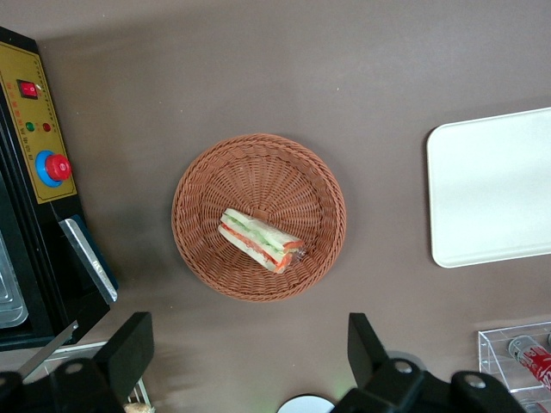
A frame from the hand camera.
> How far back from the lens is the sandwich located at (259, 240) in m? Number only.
0.524
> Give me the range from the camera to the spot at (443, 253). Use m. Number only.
0.623
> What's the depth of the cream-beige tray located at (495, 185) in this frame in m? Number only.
0.589
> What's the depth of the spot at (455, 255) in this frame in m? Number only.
0.624
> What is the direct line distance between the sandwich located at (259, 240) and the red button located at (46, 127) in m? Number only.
0.385
